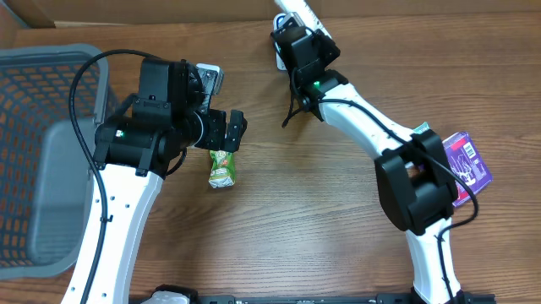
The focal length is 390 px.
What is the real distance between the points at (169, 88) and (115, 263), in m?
0.216
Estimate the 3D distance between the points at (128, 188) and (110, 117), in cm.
9.0
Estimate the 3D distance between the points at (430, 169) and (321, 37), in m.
0.360
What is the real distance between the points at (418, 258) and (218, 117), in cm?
38.7
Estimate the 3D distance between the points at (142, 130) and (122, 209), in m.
0.090
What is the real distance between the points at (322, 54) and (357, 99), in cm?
20.4
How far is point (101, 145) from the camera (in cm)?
43.2
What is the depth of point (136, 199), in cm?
41.8
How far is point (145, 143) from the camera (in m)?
0.430
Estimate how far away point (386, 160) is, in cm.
51.1
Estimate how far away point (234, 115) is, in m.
0.613
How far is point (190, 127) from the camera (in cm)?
54.8
